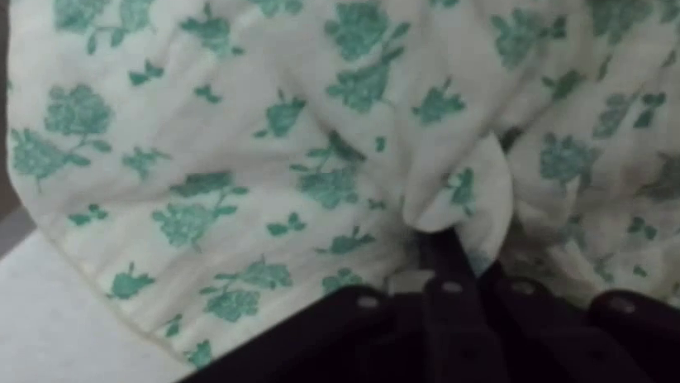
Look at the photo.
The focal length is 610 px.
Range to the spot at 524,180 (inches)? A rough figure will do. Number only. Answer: 6
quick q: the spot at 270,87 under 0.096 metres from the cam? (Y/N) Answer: N
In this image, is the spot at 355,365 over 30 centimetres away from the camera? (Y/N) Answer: N
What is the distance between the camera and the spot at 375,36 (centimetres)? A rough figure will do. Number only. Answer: 13
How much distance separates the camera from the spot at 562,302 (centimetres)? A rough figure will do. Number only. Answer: 13
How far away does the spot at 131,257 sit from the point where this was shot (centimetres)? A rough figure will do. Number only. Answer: 15
